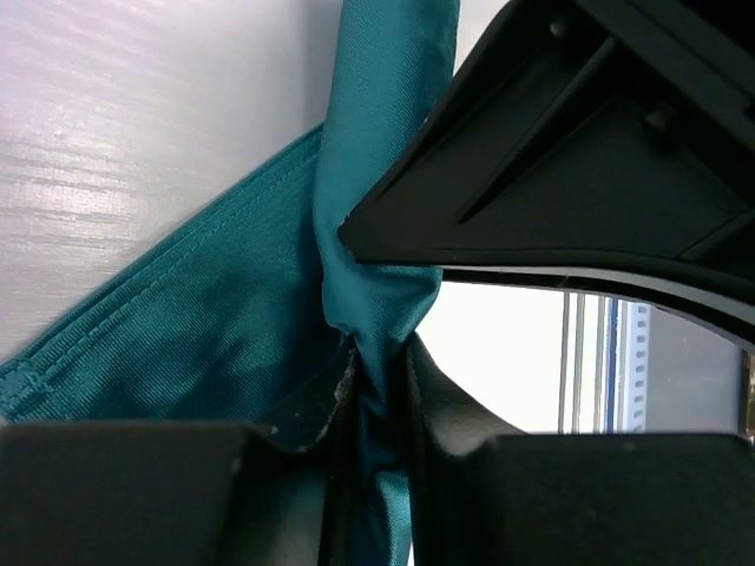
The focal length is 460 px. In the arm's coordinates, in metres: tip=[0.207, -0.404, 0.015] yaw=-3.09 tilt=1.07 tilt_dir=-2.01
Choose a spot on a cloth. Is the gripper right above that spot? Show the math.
Cloth: at (242, 305)
Spot straight below the gripper: (354, 339)
Gap right in the image: about -0.042 m
Gap up in the image: about 0.013 m
Image right, in the arm's axes = (cos(yaw), sin(yaw)) = (cos(-3.09), sin(-3.09)) = (-0.999, -0.052)
Image up, in the arm's axes = (-sin(yaw), cos(yaw)) = (0.052, -0.999)
Move = gap right * image right + gap up * image up = -0.042 * (-0.999, -0.052) + 0.013 * (0.052, -0.999) = (0.043, -0.011) m
New position = tip + move = (0.207, -0.404) + (0.043, -0.011) = (0.250, -0.415) m
Distance to move = sqrt(0.043^2 + (-0.011)^2) = 0.044 m
Lined up (within 0.02 m)? 0.044 >= 0.02, so no
